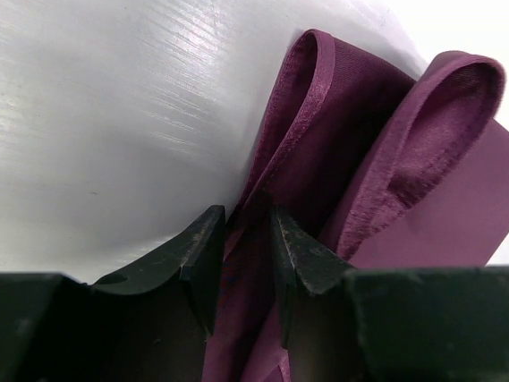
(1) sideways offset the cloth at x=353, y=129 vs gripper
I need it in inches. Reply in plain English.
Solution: Relative to the jaws, the side-to-side position of the cloth at x=353, y=129 is 1.9 inches to the right.
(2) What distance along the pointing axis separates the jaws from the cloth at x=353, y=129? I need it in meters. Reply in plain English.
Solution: Projected onto the approach axis, the distance from the fingertips to the cloth at x=353, y=129 comes to 0.031 meters.
